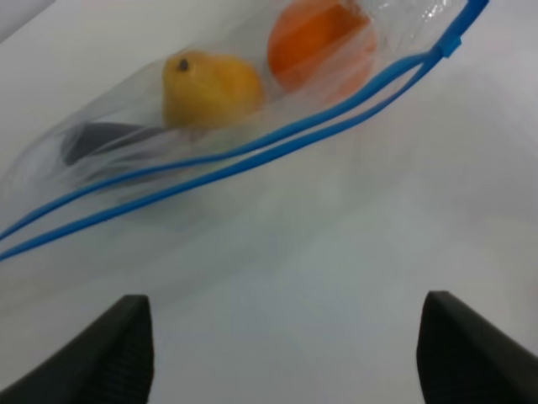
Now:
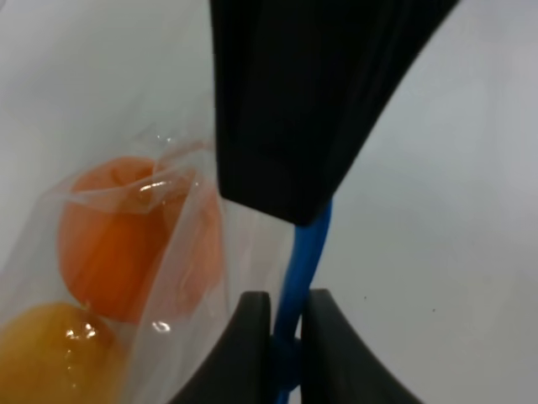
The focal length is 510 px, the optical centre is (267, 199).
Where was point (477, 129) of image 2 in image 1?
[531, 81]
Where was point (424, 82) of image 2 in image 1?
[513, 44]
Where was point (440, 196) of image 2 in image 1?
[495, 108]
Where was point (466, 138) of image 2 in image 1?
[523, 83]
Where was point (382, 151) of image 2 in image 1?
[471, 72]
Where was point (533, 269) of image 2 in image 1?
[528, 160]
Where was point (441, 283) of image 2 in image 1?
[475, 150]
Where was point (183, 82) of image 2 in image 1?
out of view
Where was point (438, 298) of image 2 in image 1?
[470, 156]
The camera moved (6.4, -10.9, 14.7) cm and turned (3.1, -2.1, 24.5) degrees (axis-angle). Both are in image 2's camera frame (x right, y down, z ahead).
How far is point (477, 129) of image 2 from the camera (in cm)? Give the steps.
Same point in image 1: (531, 81)
Lens distortion: small
Corrected for the turn = (531, 81) rotated by (-3.1, 2.1, -24.5) degrees = (482, 5)
Parallax in y = 5 − 129 = -124 px
Pixels from centre = 5 − 199 = -194 px
Depth = (focal length × move down − pixels from centre × move ahead) ÷ parallax = (510 × (-10.9) − (-194) × 14.7) ÷ (-124) = (-5559 − (-2851.8)) ÷ (-124) = -2707.2 ÷ (-124) = 21.8 cm
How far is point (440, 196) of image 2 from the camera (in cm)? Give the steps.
Same point in image 1: (495, 108)
Lens distortion: small
Corrected for the turn = (495, 108) rotated by (-3.1, 2.1, -24.5) degrees = (461, 44)
Parallax in y = 44 − 196 = -152 px
Pixels from centre = 44 − 199 = -155 px
Depth = (focal length × move down − pixels from centre × move ahead) ÷ parallax = (510 × (-10.9) − (-155) × 14.7) ÷ (-152) = (-5559 − (-2278.5)) ÷ (-152) = -3280.5 ÷ (-152) = 21.6 cm
